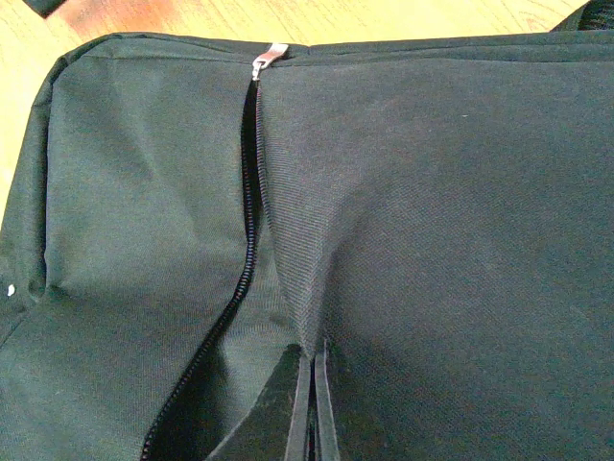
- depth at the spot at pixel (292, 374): 7.4cm
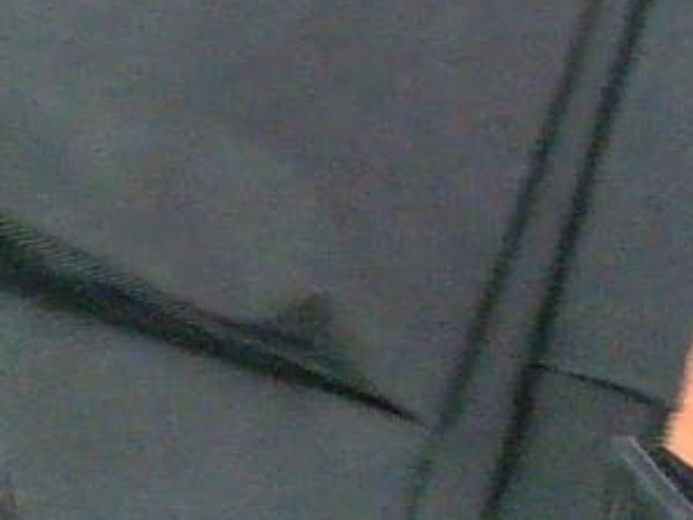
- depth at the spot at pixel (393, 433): 19.7cm
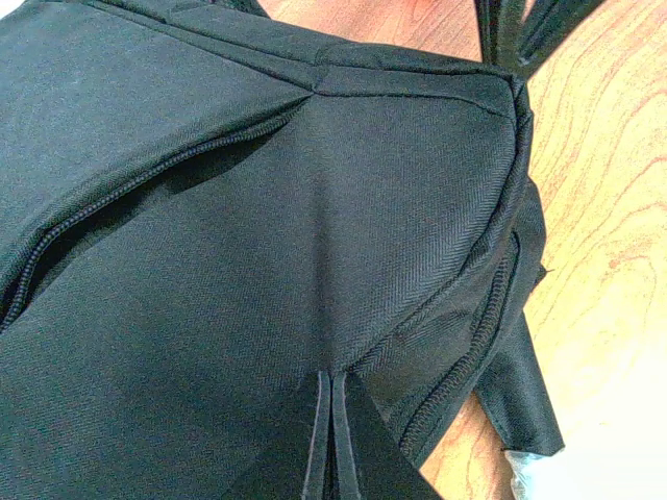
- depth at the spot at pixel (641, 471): 15.8cm
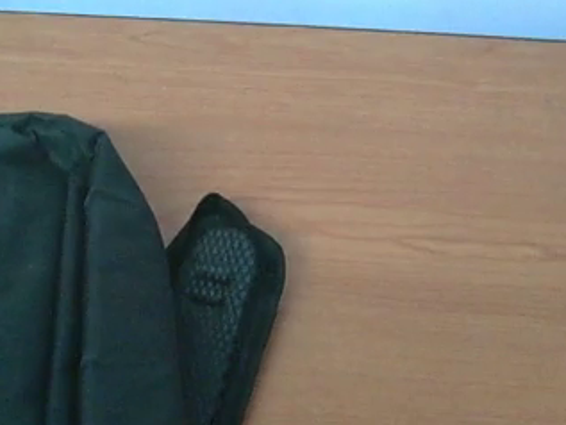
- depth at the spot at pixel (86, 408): 27.2cm
